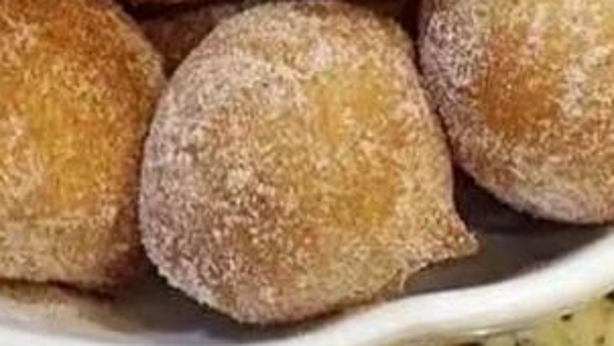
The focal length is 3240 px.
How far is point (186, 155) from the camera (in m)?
0.414
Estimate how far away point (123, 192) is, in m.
0.428
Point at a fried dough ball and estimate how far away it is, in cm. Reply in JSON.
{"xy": [584, 58], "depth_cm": 41.7}
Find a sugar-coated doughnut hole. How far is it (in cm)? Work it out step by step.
Pixel: (295, 165)
Opposite edges: (222, 312), (377, 19)
Apparent span = √((377 - 222)² + (312 - 19)²) = 331 px
Real span ≈ 4.2 cm
Distance from the camera = focal length × real span / apparent span = 3240 × 4.2 / 331 = 41.1 cm
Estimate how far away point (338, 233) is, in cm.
40.8
